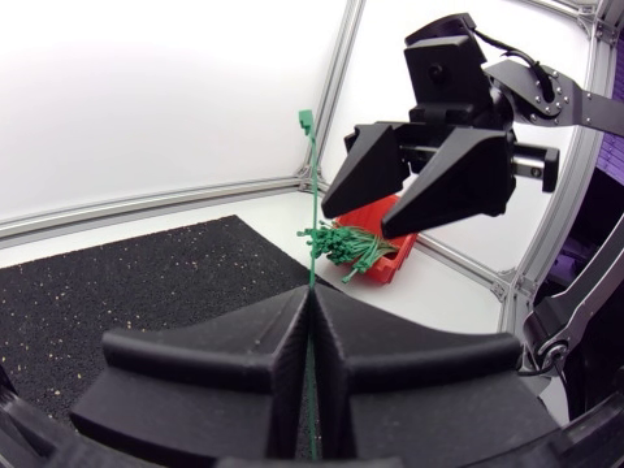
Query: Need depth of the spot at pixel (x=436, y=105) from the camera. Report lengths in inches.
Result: 6.7 inches
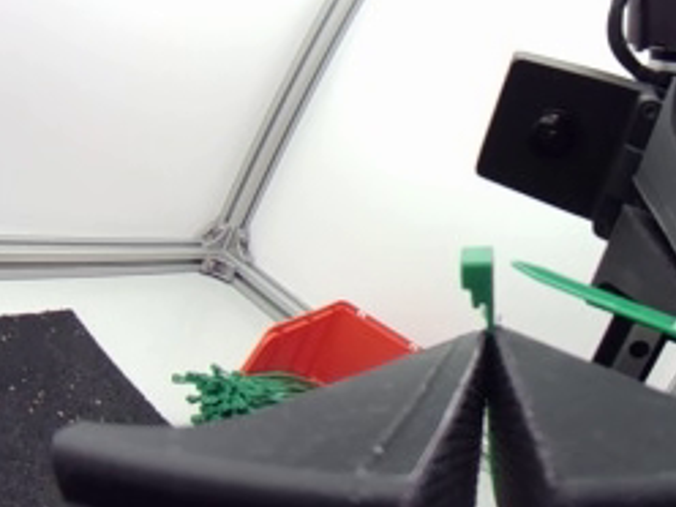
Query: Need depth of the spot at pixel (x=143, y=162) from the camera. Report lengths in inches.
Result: 32.8 inches
